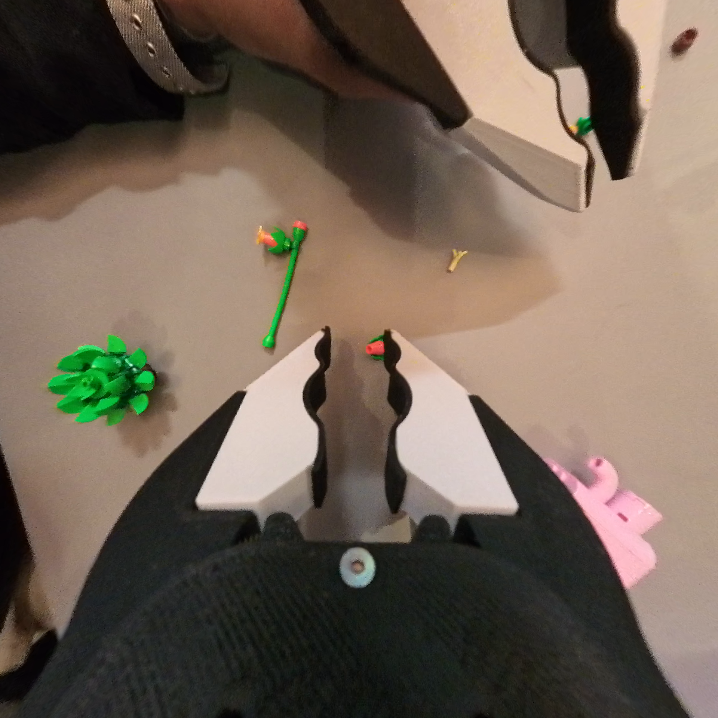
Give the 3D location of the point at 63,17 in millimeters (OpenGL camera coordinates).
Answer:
(-127, 146, -129)

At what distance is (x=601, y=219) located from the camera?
15.1cm

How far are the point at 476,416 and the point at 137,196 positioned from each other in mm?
226

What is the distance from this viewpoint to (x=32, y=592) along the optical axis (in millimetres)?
258

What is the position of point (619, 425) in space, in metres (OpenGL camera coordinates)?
(0.135, -0.034, -0.157)

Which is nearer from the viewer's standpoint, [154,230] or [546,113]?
[546,113]

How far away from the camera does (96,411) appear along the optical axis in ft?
0.490

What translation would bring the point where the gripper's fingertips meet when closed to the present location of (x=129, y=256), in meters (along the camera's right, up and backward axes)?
(-0.142, 0.049, -0.034)

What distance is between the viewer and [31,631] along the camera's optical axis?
27.2 cm

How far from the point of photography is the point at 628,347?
0.154 metres

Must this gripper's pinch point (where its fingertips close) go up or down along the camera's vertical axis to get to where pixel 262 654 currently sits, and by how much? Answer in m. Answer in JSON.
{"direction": "down", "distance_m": 0.055}

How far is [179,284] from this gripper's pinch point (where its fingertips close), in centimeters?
11.8

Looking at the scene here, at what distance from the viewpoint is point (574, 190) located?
4.22 inches

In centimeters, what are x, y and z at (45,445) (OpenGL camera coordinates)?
(-21.2, -5.9, -20.4)

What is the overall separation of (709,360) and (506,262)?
0.359ft

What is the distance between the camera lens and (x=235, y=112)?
171 mm

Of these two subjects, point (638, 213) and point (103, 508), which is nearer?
point (638, 213)

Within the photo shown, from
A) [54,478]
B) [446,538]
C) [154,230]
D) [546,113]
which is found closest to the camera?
[446,538]

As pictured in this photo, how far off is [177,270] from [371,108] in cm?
14.4

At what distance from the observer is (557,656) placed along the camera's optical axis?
4.1cm

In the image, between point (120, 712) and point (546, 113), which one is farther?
point (546, 113)

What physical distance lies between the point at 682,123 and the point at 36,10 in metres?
0.293

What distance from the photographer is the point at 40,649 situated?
318mm

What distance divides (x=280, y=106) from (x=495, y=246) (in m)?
0.142

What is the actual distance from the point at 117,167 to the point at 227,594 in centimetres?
24.1

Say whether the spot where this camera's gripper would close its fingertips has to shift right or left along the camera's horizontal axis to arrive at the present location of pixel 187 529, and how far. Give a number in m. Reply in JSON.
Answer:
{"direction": "left", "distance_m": 0.034}

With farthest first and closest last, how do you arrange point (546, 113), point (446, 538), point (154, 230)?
point (154, 230), point (546, 113), point (446, 538)
